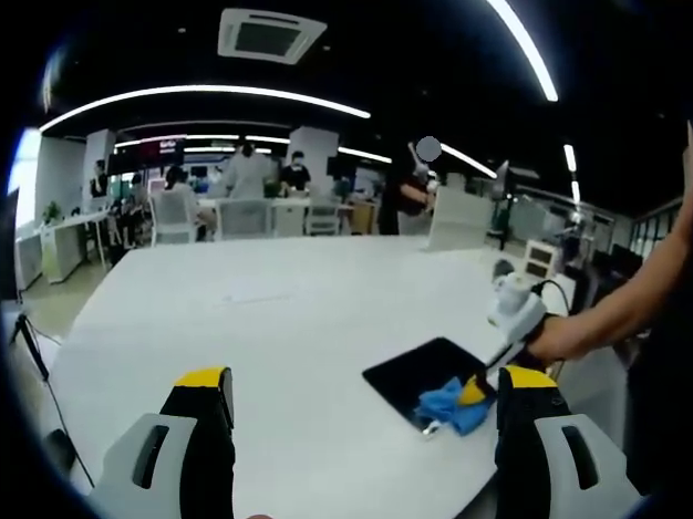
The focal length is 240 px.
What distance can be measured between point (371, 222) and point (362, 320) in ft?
13.996

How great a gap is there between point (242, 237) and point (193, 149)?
5236 millimetres

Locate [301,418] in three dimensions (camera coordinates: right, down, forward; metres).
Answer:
(-0.063, 0.214, 0.260)

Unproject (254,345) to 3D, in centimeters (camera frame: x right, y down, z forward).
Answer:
(-17.4, 15.9, 39.4)

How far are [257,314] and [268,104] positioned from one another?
5.857 meters

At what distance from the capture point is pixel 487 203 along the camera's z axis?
144.2 centimetres

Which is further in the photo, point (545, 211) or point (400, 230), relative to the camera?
point (545, 211)

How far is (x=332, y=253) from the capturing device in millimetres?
1016

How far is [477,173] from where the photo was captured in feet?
19.293

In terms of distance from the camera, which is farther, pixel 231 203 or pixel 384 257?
pixel 231 203

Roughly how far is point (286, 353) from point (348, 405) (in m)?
0.152

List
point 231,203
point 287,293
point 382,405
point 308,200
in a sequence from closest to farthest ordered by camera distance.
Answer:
point 382,405
point 287,293
point 231,203
point 308,200

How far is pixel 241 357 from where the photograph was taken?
1.165ft

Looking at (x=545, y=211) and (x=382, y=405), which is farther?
(x=545, y=211)

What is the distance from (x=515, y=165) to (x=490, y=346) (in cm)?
648.4

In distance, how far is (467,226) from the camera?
1.374 meters

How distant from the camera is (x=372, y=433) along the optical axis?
0.809 ft

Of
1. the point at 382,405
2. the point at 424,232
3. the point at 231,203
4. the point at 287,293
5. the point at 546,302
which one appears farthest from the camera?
the point at 424,232

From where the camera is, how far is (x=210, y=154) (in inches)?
199.15

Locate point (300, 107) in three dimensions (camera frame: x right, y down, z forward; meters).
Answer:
(-1.189, -3.778, 4.900)

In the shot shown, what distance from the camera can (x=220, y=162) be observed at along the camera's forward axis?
5.210 meters

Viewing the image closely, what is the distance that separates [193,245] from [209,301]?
574 mm

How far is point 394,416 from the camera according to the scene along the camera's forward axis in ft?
0.902
